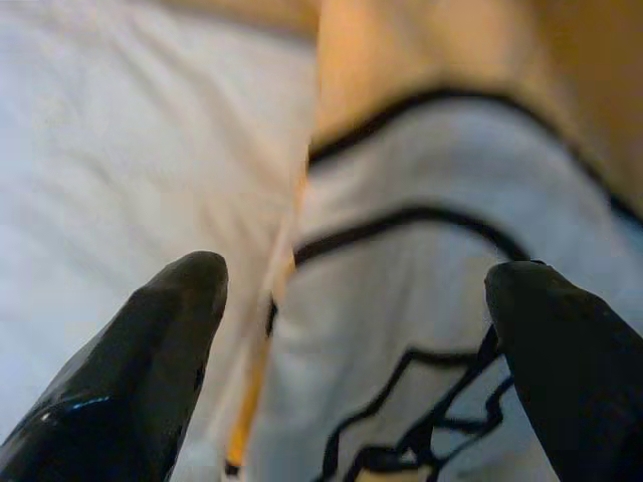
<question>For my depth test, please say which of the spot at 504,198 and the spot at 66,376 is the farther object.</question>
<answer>The spot at 504,198 is further away.</answer>
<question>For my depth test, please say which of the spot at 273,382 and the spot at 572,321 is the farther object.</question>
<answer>The spot at 273,382 is further away.</answer>
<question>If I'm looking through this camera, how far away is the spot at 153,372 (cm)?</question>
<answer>Close to 6.2 cm.</answer>
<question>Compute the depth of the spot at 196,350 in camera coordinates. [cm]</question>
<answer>Estimated at 7.9 cm.</answer>
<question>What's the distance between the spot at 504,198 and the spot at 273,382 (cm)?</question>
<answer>approx 8.6 cm</answer>
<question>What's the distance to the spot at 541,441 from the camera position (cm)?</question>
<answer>Approximately 7.6 cm.</answer>
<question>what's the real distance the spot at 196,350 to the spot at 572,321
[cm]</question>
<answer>Estimated: 6.9 cm.</answer>
